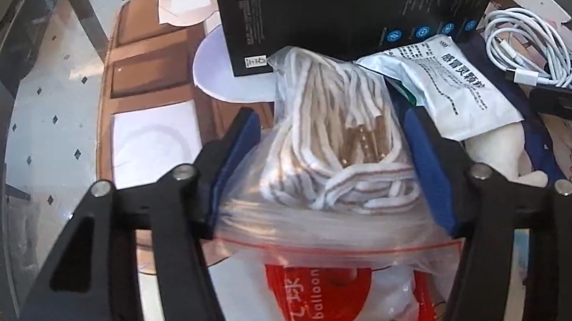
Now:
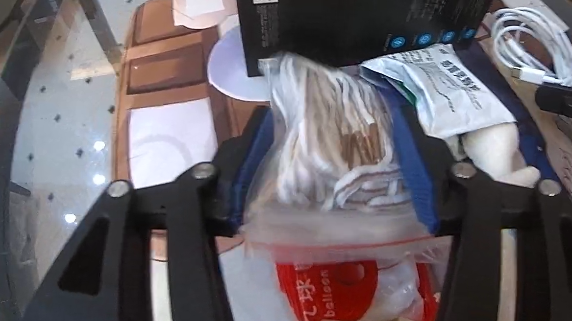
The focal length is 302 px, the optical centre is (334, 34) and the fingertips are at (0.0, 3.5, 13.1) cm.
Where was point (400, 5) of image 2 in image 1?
out of view
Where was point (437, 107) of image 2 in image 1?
[439, 110]
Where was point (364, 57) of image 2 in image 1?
[358, 55]
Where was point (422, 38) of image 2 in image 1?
[420, 31]
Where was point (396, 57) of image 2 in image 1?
[393, 53]
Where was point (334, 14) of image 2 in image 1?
[324, 8]
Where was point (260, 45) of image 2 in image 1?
[245, 43]
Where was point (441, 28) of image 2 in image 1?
[440, 20]
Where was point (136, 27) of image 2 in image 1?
[120, 27]
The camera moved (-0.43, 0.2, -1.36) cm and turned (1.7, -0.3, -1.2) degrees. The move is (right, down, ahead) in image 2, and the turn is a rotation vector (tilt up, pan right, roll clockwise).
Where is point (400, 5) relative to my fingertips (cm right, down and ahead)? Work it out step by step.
Same point in image 1: out of view, so can't triangulate
Estimated depth ≈ 17.5 cm
Right of the camera = (x - centre x) × depth / focal length = (400 - 334) × 17.5 / 302 = 3.8 cm
Down from the camera = (y - centre y) × depth / focal length = (5 - 34) × 17.5 / 302 = -1.7 cm
From the fingertips = (right, down, depth) - fingertips = (3.8, -1.7, 17.5) - (0.0, 3.5, 13.1) = (3.8, -5.2, 4.4) cm
Is that point where the fingertips would close? no
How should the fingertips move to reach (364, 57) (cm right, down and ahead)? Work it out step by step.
Same point in image 1: (358, 55)
Lens distortion: small
Corrected for the turn = (358, 55) rotated by (-1.7, 0.3, 1.2) degrees = (359, 65)
Shift in y = 65 - 57 = 8 px, too small to triangulate
Estimated depth ≈ 19.8 cm
Right of the camera = (x - centre x) × depth / focal length = (364 - 334) × 19.8 / 302 = 2.0 cm
Down from the camera = (y - centre y) × depth / focal length = (57 - 34) × 19.8 / 302 = 1.5 cm
From the fingertips = (right, down, depth) - fingertips = (2.0, 1.5, 19.8) - (0.0, 3.5, 13.1) = (2.0, -2.0, 6.7) cm
Is that point where the fingertips would close? no
